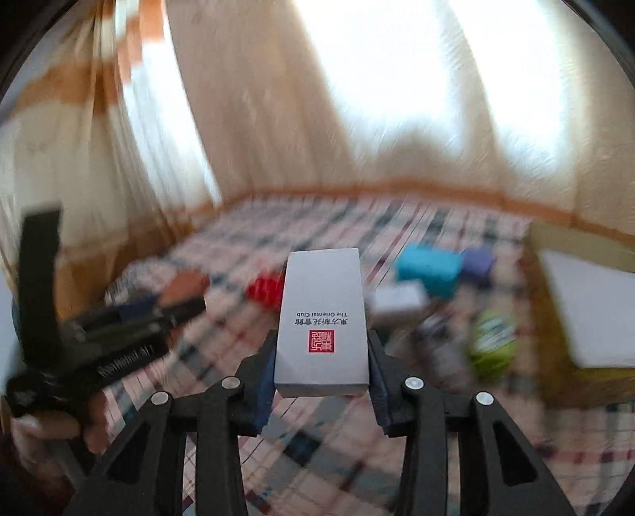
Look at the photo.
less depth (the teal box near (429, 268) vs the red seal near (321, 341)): red seal
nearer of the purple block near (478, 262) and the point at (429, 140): purple block near (478, 262)
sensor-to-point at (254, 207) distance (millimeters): 581
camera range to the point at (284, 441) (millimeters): 141
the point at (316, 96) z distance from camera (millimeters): 350
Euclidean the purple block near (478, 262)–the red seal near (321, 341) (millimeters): 205
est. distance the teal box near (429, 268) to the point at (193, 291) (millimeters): 208
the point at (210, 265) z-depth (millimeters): 385
